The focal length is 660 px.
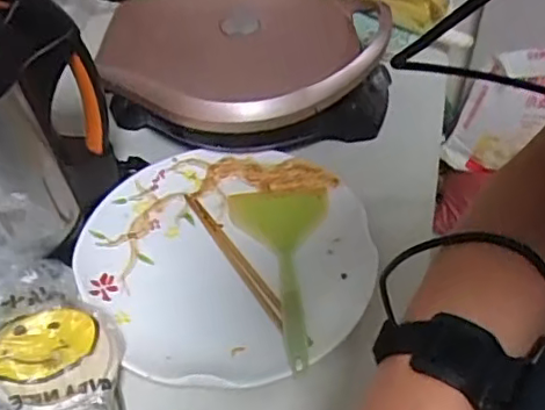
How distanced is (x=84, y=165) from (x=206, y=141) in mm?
151

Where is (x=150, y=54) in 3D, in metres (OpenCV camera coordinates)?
(-0.178, -0.217, 0.995)

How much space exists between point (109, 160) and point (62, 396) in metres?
0.298

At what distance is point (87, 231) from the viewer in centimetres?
75.4

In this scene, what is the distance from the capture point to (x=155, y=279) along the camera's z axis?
2.395 feet

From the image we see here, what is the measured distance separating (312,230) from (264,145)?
0.133 m

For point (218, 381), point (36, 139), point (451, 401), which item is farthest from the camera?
point (36, 139)

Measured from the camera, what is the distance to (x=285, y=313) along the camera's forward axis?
67.6 cm

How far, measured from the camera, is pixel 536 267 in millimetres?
360

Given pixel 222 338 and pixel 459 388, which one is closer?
pixel 459 388

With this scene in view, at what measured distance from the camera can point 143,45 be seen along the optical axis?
977 mm

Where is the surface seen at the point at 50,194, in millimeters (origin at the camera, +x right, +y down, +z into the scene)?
(-236, -10, 714)

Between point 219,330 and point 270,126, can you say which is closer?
point 219,330

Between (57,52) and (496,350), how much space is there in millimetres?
516

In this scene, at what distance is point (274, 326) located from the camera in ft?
2.189

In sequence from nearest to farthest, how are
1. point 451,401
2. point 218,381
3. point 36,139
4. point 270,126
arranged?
point 451,401 < point 218,381 < point 36,139 < point 270,126

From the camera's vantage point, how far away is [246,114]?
789 millimetres

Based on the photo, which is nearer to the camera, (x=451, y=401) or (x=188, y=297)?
(x=451, y=401)

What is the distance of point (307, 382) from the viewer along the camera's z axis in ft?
2.028

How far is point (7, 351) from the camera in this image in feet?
1.964

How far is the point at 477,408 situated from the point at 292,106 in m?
0.527

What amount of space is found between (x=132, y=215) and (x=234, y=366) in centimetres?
25.1

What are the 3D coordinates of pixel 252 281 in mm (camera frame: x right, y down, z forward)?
(-22, 83, 711)
